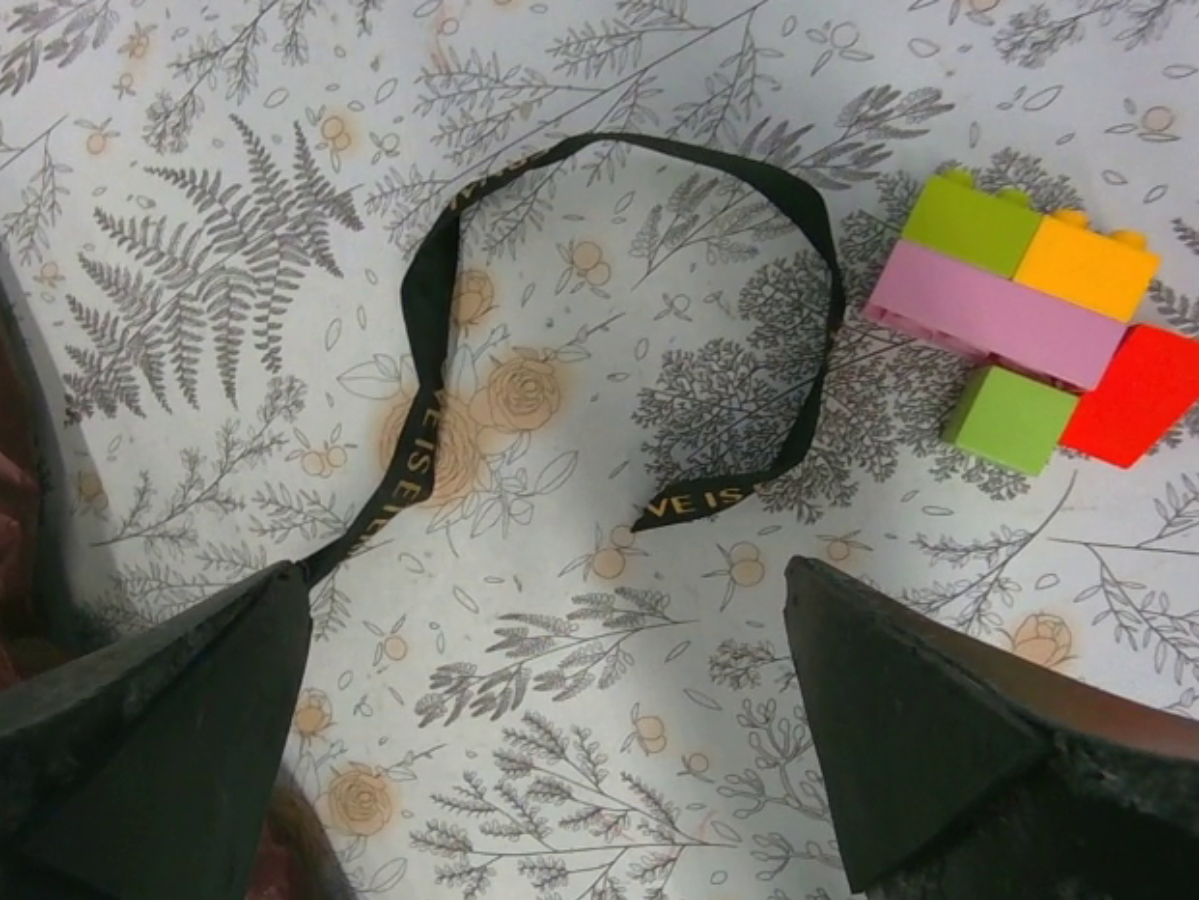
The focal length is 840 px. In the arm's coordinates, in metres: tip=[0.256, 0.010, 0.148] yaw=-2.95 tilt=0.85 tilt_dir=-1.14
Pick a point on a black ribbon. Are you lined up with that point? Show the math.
Black ribbon: pixel (697, 497)
Going straight down, the gripper lands at: (655, 506)
Error right in the picture ≈ 0.015 m
Error up in the picture ≈ 0.003 m
Picture right, in the arm's axes = (cos(yaw), sin(yaw)) = (cos(-2.95), sin(-2.95)) = (-0.982, -0.190)
Picture up, in the arm's axes = (-sin(yaw), cos(yaw)) = (0.190, -0.982)
Move = error right × picture right + error up × picture up = 0.015 × (-0.982, -0.190) + 0.003 × (0.190, -0.982) = (-0.014, -0.006) m
New position = tip + move = (0.256, 0.010) + (-0.014, -0.006) = (0.242, 0.004) m
Distance to move = √((-0.014)² + (-0.006)²) = 0.015 m
Lined up (within 0.02 m)? 0.015 < 0.02, so yes
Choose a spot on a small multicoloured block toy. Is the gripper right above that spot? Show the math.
Small multicoloured block toy: pixel (1004, 284)
Going straight down, the gripper lands at: (655, 506)
Error right in the picture ≈ 0.100 m
Error up in the picture ≈ 0.065 m
Picture right, in the arm's axes = (cos(yaw), sin(yaw)) = (cos(-2.95), sin(-2.95)) = (-0.982, -0.190)
Picture up, in the arm's axes = (-sin(yaw), cos(yaw)) = (0.190, -0.982)
Move = error right × picture right + error up × picture up = 0.100 × (-0.982, -0.190) + 0.065 × (0.190, -0.982) = (-0.086, -0.083) m
New position = tip + move = (0.256, 0.010) + (-0.086, -0.083) = (0.170, -0.073) m
Distance to move = √((-0.086)² + (-0.083)²) = 0.120 m
Lined up (within 0.02 m)? 0.120 ≥ 0.02, so no
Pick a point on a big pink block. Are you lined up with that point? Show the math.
Big pink block: pixel (948, 304)
Going straight down, the gripper lands at: (655, 506)
Error right in the picture ≈ 0.086 m
Error up in the picture ≈ 0.061 m
Picture right, in the arm's axes = (cos(yaw), sin(yaw)) = (cos(-2.95), sin(-2.95)) = (-0.982, -0.190)
Picture up, in the arm's axes = (-sin(yaw), cos(yaw)) = (0.190, -0.982)
Move = error right × picture right + error up × picture up = 0.086 × (-0.982, -0.190) + 0.061 × (0.190, -0.982) = (-0.073, -0.076) m
New position = tip + move = (0.256, 0.010) + (-0.073, -0.076) = (0.183, -0.066) m
Distance to move = √((-0.073)² + (-0.076)²) = 0.105 m
Lined up (within 0.02 m)? 0.105 ≥ 0.02, so no
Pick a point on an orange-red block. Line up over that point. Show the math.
Orange-red block: pixel (1165, 367)
Going straight down, the gripper lands at: (655, 506)
Error right in the picture ≈ 0.141 m
Error up in the picture ≈ 0.043 m
Picture right, in the arm's axes = (cos(yaw), sin(yaw)) = (cos(-2.95), sin(-2.95)) = (-0.982, -0.190)
Picture up, in the arm's axes = (-sin(yaw), cos(yaw)) = (0.190, -0.982)
Move = error right × picture right + error up × picture up = 0.141 × (-0.982, -0.190) + 0.043 × (0.190, -0.982) = (-0.130, -0.069) m
New position = tip + move = (0.256, 0.010) + (-0.130, -0.069) = (0.126, -0.059) m
Distance to move = √((-0.130)² + (-0.069)²) = 0.147 m
Already lined up (within 0.02 m)? 0.147 ≥ 0.02, so no
